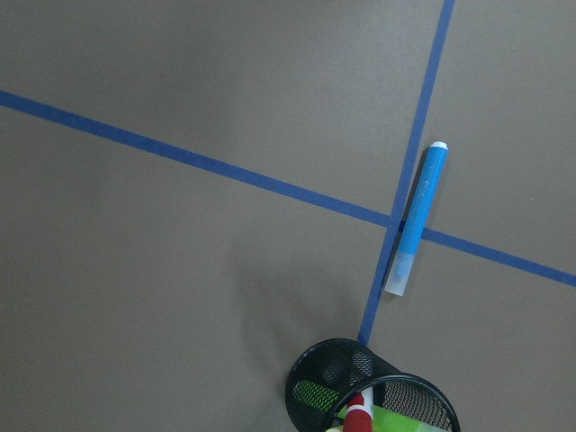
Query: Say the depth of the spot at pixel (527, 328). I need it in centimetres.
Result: Around 35.6 centimeters
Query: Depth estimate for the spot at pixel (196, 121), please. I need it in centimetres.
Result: Around 30.0 centimeters
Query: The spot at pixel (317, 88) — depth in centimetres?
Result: Around 32.1 centimeters
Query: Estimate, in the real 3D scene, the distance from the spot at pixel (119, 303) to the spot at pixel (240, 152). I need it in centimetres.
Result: Around 13.5 centimeters
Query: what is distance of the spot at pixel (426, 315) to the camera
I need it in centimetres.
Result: Around 33.5 centimeters
